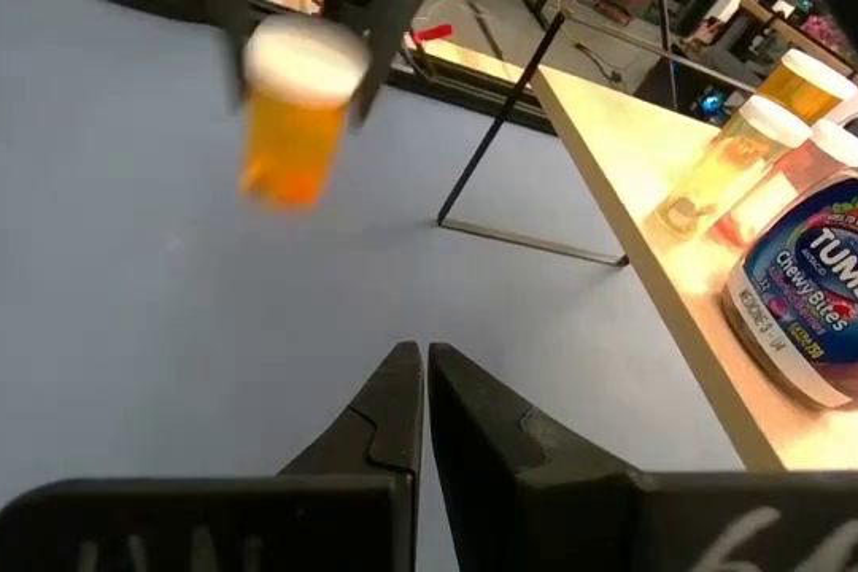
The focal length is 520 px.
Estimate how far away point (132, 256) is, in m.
0.304
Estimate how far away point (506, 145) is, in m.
0.573
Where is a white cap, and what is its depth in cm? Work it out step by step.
Position in the image: (304, 54)
Endpoints: (244, 50), (365, 69)
Span in pixels = √((365 − 244)² + (69 − 50)²) = 122 px
True span ≈ 4.5 cm
Depth = focal length × true span / span in pixels = 520 × 4.5 / 122 = 19.2 cm
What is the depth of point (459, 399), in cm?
8.0
